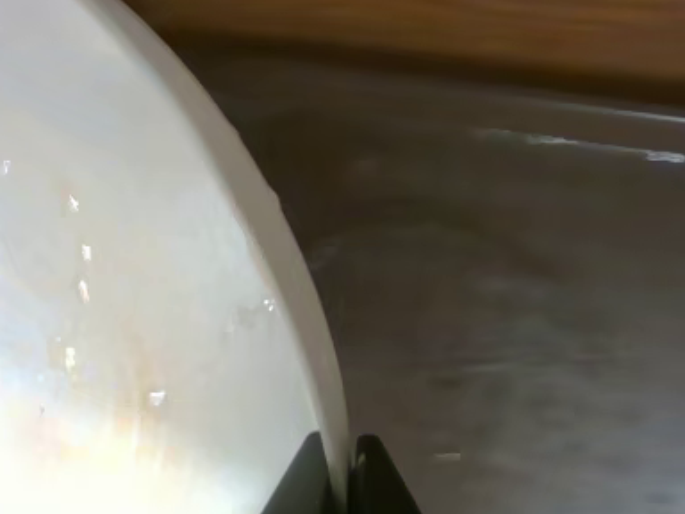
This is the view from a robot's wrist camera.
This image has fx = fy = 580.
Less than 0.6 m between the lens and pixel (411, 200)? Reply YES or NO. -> YES
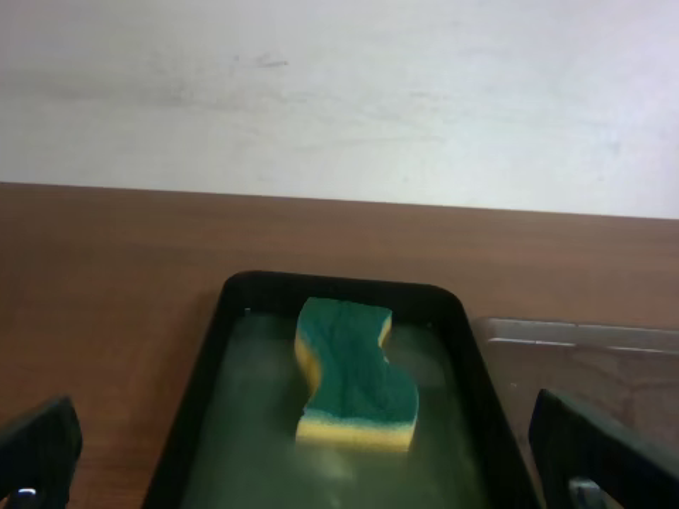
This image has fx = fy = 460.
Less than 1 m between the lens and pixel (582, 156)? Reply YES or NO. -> YES
